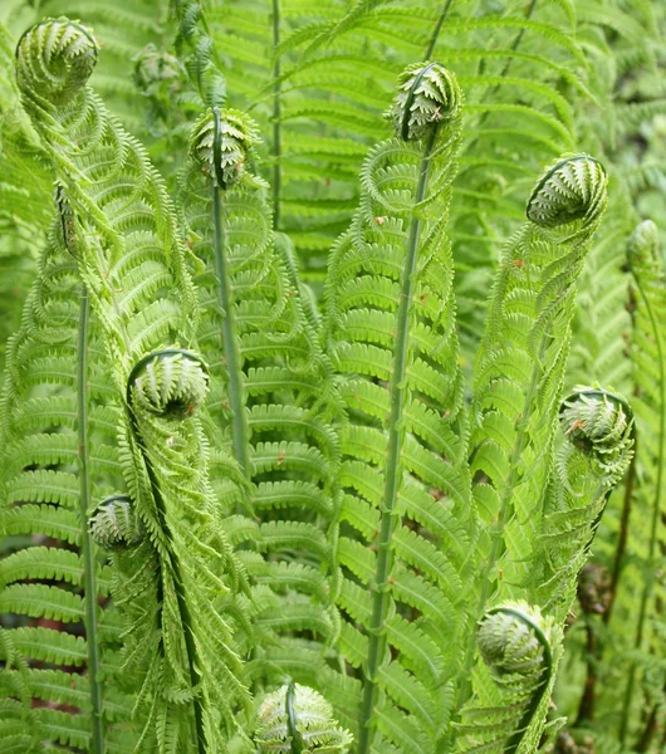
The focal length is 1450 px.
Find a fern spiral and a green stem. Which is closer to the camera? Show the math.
Fern spiral: at (600, 429), depth: about 61.4 cm
Green stem: at (392, 460), depth: about 71.9 cm
Comparison: 61.4 < 71.9
Answer: fern spiral
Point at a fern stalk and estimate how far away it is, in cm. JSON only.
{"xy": [657, 490], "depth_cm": 97.8}
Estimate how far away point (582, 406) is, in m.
0.617
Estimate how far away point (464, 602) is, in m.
0.713
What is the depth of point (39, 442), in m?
0.722
